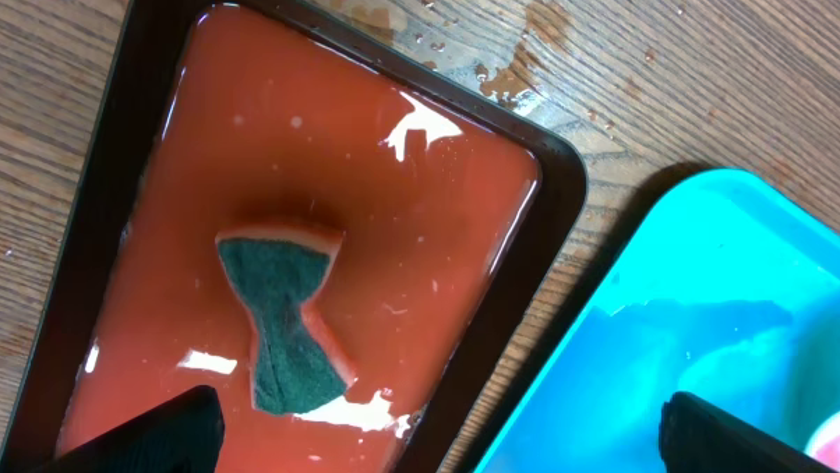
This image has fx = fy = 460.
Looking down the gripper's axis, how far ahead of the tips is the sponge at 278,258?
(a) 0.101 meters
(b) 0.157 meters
(a) 0.101 meters
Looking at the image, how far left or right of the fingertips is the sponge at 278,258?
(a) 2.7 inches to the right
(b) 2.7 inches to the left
(b) 2.7 inches to the left
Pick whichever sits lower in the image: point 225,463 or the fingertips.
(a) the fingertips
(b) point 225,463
(b) point 225,463
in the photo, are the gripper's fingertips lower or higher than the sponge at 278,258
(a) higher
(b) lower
(b) lower
